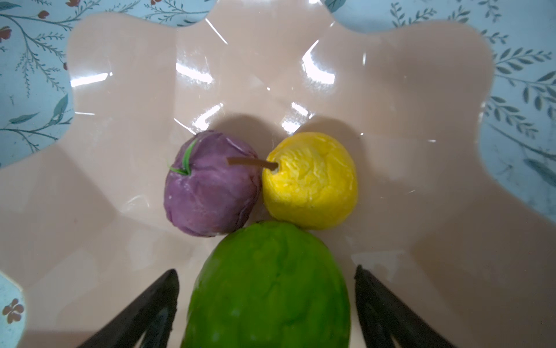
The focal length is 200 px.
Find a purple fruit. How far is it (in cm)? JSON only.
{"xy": [210, 183], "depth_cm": 9.2}
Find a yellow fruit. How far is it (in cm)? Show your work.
Pixel: (311, 180)
Edge pixels: (263, 199), (354, 166)
Apparent size = √((354 − 263)² + (199 − 166)²) = 97 px
Actual size ≈ 4.6 cm
Distance from the camera = focal length × actual size ÷ apparent size = 200 × 4.6 ÷ 97 = 9.5 cm
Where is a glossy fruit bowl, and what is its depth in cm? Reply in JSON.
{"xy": [271, 75], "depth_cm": 12.5}
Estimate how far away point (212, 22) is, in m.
0.110
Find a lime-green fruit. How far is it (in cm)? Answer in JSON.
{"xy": [271, 286], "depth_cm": 7.0}
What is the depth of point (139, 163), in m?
0.128
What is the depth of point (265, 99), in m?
0.133
